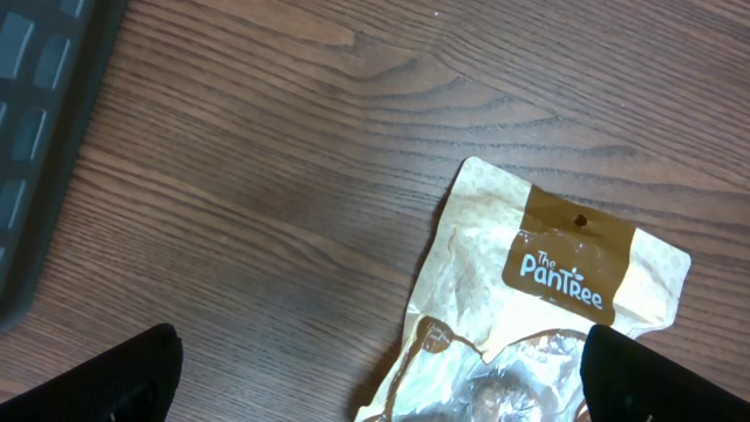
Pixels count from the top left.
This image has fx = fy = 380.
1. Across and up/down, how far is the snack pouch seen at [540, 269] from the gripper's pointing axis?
right 9.4 centimeters / down 5.2 centimeters
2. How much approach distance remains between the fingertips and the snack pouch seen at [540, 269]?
roughly 10.9 centimeters
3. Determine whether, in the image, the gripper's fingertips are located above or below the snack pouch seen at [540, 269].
below
